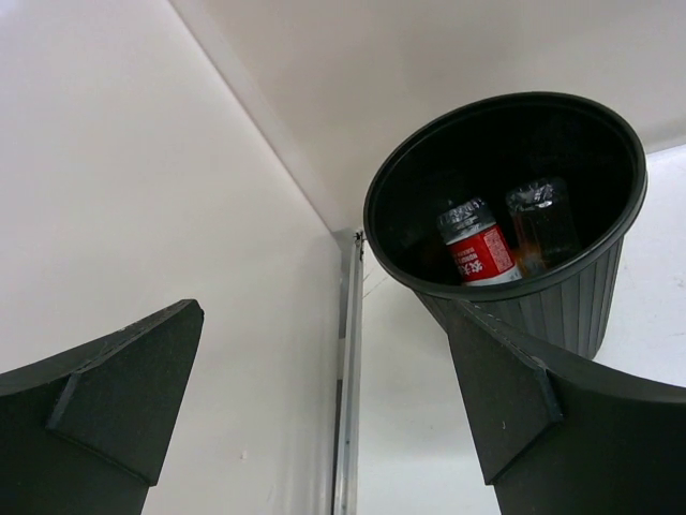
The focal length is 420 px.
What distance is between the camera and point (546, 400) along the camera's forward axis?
8.0 centimetres

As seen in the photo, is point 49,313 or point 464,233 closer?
point 49,313

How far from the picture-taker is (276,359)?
54.6 centimetres

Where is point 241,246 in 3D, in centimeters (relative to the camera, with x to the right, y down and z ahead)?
(-13.2, -2.2, 53.2)

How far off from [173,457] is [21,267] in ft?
0.638

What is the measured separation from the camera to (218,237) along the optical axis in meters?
0.490

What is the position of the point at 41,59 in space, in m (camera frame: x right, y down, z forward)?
(-0.241, -0.161, 0.328)

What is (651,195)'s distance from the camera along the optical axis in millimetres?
585

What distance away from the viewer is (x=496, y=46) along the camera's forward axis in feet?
1.767

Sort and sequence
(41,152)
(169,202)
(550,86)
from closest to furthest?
1. (41,152)
2. (169,202)
3. (550,86)

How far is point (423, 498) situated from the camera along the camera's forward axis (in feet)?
1.624

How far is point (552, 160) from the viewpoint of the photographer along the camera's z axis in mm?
431

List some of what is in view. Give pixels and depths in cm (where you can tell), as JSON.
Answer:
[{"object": "bin", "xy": [584, 306], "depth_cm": 36.6}, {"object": "red-label bottle", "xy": [482, 250], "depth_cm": 47.5}, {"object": "plain clear bottle", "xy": [541, 220]}]

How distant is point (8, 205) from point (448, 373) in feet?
1.659

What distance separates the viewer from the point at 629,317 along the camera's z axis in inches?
19.94

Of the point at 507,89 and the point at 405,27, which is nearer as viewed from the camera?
the point at 405,27

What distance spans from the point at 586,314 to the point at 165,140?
17.94 inches

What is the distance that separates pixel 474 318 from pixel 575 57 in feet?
1.883
